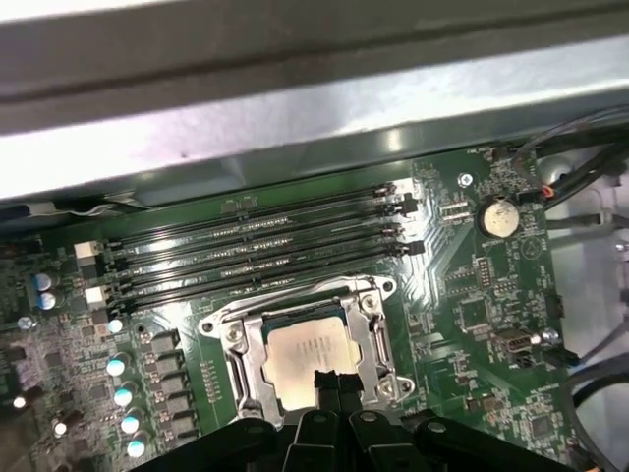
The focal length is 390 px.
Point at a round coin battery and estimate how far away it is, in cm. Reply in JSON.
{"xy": [500, 217], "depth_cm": 20.7}
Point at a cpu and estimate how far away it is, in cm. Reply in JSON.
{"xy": [310, 359], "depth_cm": 19.6}
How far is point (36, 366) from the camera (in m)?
0.19
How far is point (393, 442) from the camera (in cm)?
9.7
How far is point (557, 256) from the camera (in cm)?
23.5
